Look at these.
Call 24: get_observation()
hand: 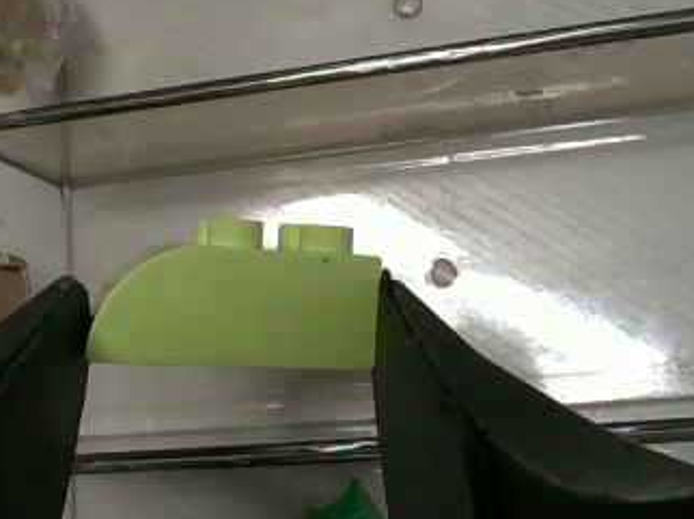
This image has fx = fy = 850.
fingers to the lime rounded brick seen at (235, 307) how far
1.2 cm
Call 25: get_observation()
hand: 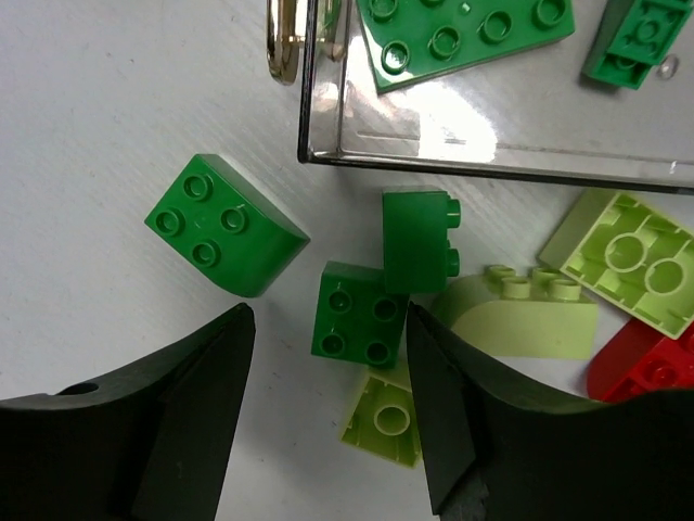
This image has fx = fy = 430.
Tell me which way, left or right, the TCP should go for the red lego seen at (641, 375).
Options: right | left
right
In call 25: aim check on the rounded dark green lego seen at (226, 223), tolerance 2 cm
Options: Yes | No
No
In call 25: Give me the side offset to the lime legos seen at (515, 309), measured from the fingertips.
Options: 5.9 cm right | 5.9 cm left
5.9 cm right
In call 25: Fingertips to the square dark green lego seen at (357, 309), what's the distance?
1.0 cm
